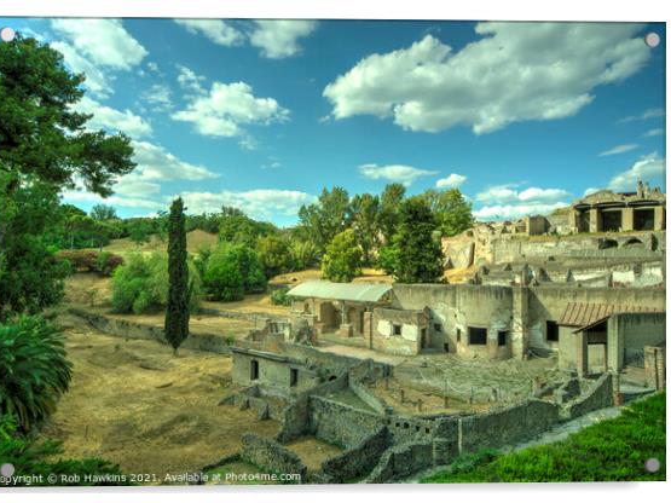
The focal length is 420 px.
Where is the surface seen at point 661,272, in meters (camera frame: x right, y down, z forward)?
(12.56, 0.82, 16.33)

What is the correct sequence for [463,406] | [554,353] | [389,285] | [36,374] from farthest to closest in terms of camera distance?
[389,285]
[554,353]
[463,406]
[36,374]

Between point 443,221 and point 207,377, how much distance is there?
3283cm

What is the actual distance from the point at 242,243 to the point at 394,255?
683 inches

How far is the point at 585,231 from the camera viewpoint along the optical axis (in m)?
30.7

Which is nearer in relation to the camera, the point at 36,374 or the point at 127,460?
the point at 36,374

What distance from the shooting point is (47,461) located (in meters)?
7.32

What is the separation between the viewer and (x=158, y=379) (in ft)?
60.1

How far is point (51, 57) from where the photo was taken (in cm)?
815

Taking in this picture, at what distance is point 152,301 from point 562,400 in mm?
28376

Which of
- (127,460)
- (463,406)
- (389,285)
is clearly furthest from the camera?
(389,285)

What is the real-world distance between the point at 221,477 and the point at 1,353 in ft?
14.4

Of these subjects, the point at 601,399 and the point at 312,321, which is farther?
the point at 312,321

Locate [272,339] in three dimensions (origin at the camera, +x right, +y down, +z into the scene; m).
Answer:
(-2.66, 3.71, 17.79)

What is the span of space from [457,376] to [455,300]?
13.5 feet

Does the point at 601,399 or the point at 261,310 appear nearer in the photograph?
the point at 601,399

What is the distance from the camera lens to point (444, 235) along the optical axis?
4403cm

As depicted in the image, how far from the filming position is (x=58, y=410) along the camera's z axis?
11306mm

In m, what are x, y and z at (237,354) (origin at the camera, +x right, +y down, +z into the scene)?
(-4.03, 4.25, 17.26)

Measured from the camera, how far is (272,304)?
39.3 metres

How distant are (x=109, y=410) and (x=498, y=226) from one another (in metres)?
34.3

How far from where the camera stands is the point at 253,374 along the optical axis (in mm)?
16670

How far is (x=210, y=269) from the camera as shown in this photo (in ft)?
130
